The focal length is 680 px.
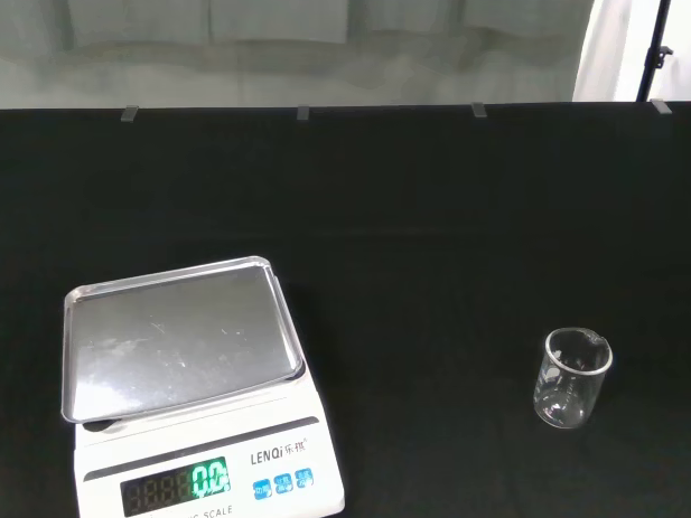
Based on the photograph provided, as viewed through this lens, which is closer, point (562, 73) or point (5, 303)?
point (5, 303)

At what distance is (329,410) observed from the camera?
613 mm

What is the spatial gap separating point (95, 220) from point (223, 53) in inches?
16.84

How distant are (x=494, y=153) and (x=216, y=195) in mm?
384

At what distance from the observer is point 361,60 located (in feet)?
3.694

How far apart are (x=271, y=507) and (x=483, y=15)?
0.848 metres

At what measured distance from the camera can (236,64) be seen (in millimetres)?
1131

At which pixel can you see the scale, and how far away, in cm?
(189,398), 53.9 cm

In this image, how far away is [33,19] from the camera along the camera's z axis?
1.091 metres

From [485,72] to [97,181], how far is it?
2.101ft

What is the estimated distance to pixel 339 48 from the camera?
3.654 ft

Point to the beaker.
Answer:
[571,378]

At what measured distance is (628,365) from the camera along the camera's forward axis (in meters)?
0.658

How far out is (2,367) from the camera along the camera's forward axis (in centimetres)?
64.8

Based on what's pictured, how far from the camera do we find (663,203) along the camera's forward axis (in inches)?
34.04

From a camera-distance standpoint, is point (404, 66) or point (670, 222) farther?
point (404, 66)

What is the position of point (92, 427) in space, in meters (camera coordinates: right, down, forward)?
(-0.194, 0.130, 0.529)

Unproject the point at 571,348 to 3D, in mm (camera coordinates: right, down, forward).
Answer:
(199, 79, 603)

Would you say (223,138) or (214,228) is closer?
(214,228)
